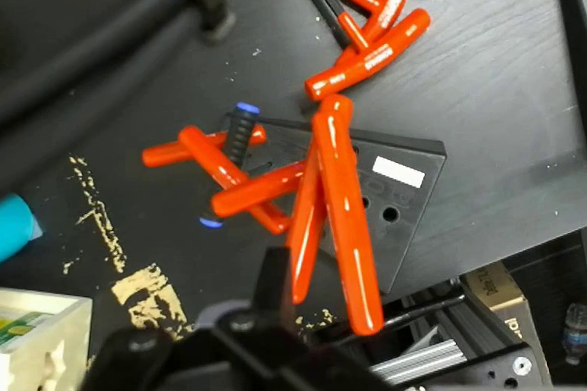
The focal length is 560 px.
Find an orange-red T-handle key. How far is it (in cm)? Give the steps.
Location: (329, 126)
Edges: (328, 97), (364, 335)
Apparent span = sqrt((364 - 328)^2 + (335 - 97)^2) = 241 px
Actual span: about 11.6 cm
Distance from the camera = focal length * actual span / apparent span = 560 * 11.6 / 241 = 27.0 cm
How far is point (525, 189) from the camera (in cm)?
53.0
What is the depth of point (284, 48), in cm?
50.5
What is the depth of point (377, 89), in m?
0.514
